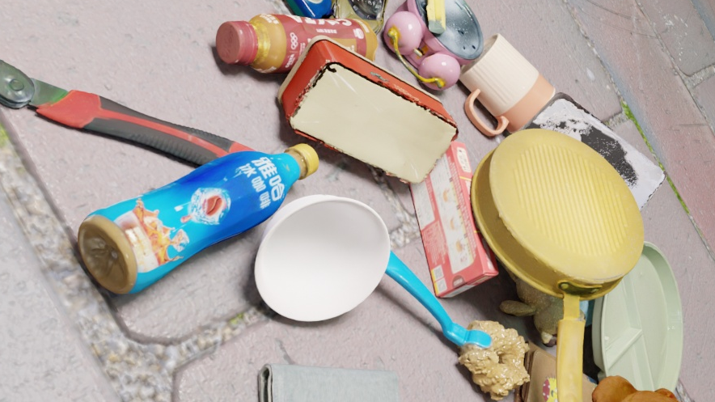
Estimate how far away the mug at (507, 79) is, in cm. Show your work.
Edge pixels: (471, 64), (530, 122)
Actual size ≈ 10.8 cm
Size in the image = √((530 - 471)² + (122 - 64)²) = 83 px
Focal length ≈ 740 px
Distance from the camera = focal length · actual size / size in the image = 740 · 10.8 / 83 = 96.3 cm
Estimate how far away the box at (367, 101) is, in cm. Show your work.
Edge pixels: (288, 72), (443, 154)
Actual size ≈ 17.6 cm
Size in the image = √((443 - 288)² + (154 - 72)²) = 175 px
Distance from the camera = focal length · actual size / size in the image = 740 · 17.6 / 175 = 74.4 cm
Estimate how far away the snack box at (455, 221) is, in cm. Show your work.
Edge pixels: (451, 142), (486, 280)
Actual size ≈ 15.2 cm
Size in the image = √((486 - 451)² + (280 - 142)²) = 142 px
Distance from the camera = focal length · actual size / size in the image = 740 · 15.2 / 142 = 79.2 cm
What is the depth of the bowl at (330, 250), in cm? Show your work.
Edge pixels: (254, 260), (389, 259)
Actual size ≈ 11.7 cm
Size in the image = √((389 - 254)² + (260 - 259)²) = 135 px
Distance from the camera = focal length · actual size / size in the image = 740 · 11.7 / 135 = 64.1 cm
